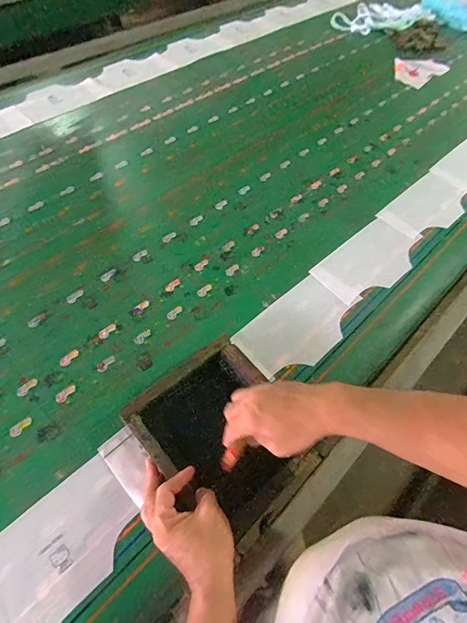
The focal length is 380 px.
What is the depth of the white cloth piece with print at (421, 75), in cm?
128.9
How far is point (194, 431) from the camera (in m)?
0.555
